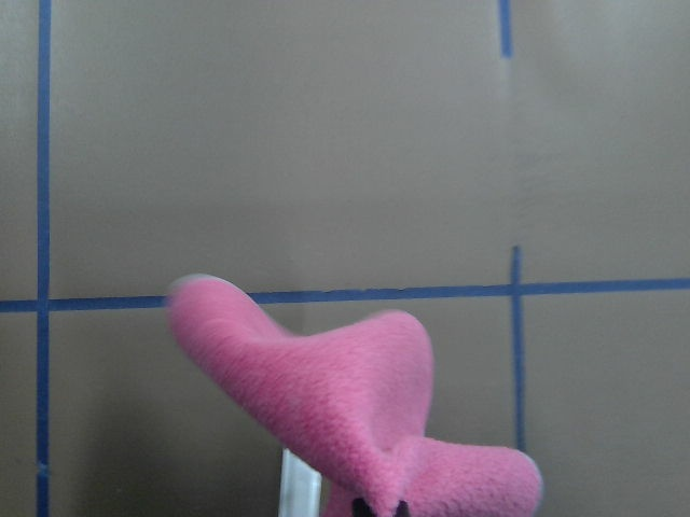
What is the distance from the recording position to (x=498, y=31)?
452mm

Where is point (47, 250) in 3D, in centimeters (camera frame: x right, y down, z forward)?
(-25.2, -0.9, 42.4)

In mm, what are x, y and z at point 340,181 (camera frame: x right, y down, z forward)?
(-5, -70, 439)

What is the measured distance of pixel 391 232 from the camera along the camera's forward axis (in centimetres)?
43.9

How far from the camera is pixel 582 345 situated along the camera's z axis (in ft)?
1.446

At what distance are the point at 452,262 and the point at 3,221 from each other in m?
0.385

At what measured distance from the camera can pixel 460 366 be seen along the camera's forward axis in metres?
0.435

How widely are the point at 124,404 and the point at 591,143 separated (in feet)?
1.528

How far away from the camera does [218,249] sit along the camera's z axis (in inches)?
16.97

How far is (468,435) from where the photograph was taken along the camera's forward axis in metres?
0.432

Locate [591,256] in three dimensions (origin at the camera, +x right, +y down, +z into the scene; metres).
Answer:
(0.218, -0.004, 0.445)

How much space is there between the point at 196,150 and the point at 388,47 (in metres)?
0.192

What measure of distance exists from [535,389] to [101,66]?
47.0 cm

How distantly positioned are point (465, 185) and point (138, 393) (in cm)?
33.2

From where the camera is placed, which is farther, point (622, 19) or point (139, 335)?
point (622, 19)

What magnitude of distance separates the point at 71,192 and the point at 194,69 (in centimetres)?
14.9

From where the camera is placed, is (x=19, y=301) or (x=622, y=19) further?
(x=622, y=19)

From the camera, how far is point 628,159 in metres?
0.451

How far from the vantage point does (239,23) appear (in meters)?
0.442

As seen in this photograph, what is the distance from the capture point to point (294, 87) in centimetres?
44.1
